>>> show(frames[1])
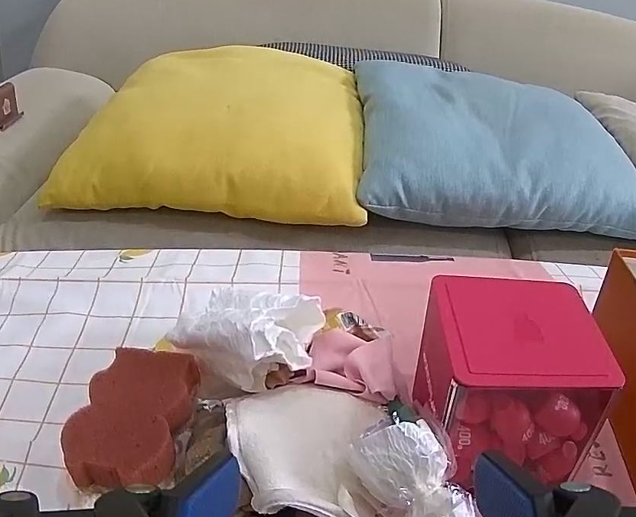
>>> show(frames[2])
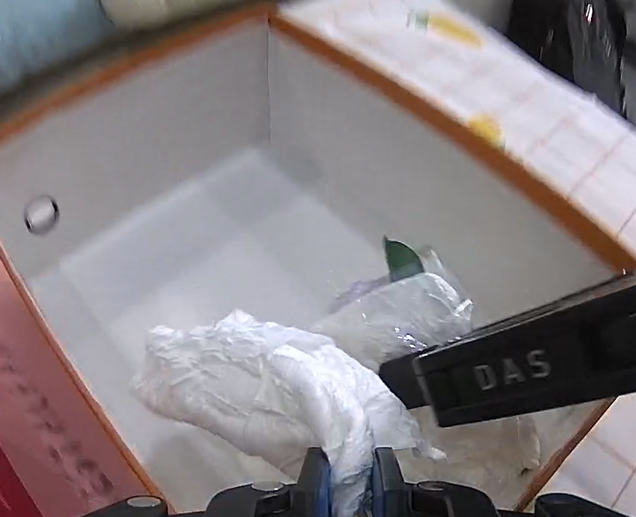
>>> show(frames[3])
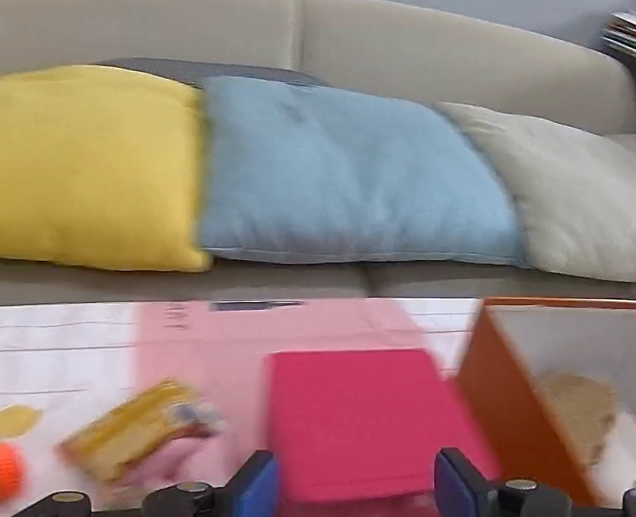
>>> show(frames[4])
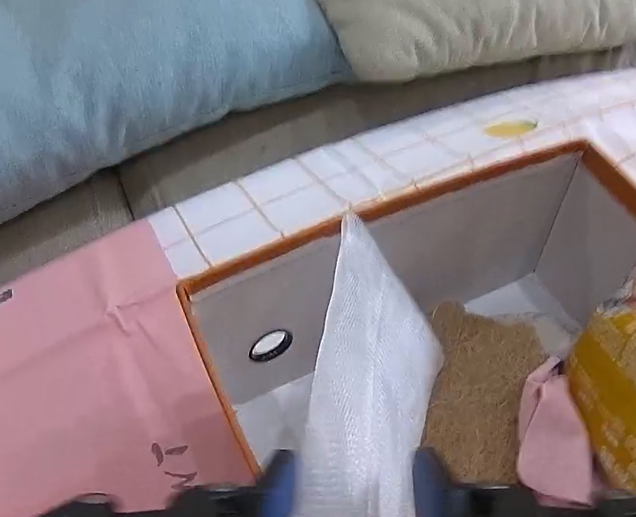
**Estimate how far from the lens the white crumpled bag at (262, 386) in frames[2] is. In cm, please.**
15.5 centimeters

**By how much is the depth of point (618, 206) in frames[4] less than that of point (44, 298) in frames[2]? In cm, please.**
8.0 centimeters

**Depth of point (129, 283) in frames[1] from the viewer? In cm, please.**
60.1 centimeters

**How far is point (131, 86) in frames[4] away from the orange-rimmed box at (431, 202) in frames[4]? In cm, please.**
23.9 centimeters

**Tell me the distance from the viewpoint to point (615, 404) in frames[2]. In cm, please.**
29.9 centimeters

